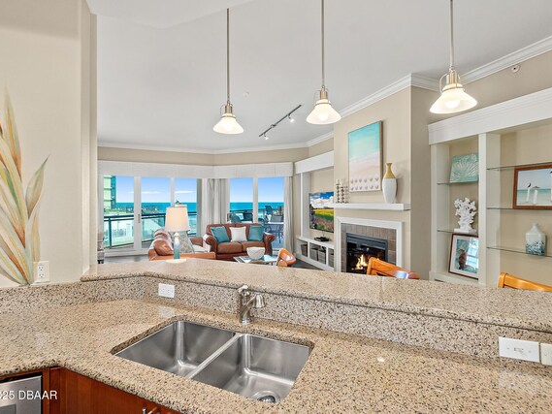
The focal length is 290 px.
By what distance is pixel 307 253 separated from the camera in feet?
22.2

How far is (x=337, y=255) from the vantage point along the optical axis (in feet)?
15.7

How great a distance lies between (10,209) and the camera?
1.55 meters

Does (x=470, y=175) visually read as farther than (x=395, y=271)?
Yes

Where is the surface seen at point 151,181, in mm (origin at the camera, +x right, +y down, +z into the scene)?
(-3207, -653, 7675)

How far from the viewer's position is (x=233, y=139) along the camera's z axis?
264 inches

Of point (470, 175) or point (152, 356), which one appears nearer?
point (152, 356)

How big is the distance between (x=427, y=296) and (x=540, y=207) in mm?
2193

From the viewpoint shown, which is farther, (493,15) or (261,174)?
(261,174)

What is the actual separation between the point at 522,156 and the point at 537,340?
256 cm

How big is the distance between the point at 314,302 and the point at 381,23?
2379mm

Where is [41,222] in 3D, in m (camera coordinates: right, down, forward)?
(-1.25, 0.08, 1.61)

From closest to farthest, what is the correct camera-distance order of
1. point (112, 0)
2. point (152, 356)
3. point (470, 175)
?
point (152, 356), point (112, 0), point (470, 175)

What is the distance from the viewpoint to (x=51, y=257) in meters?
1.63

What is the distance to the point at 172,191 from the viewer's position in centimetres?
785

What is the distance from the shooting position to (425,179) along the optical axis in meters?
3.44

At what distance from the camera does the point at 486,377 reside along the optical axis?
2.91ft

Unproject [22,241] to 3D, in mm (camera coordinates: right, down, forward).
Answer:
(-1324, 184, 1582)

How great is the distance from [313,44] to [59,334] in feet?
9.35

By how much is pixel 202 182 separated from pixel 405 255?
19.5ft

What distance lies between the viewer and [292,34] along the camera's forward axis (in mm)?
2596

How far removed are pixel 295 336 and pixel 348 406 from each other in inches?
17.7

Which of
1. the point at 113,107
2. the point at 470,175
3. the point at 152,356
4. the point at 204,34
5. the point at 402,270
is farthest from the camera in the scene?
the point at 113,107
